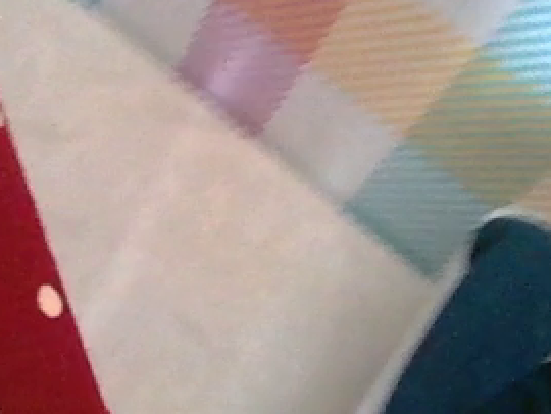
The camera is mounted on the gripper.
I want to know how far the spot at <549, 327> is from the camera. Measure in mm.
~505 mm

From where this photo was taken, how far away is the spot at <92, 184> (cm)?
~56.0 cm

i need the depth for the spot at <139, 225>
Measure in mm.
~557 mm

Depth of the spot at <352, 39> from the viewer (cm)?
~58.8 cm

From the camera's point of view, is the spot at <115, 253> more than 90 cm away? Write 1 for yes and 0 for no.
0

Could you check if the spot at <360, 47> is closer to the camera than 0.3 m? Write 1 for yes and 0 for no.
0

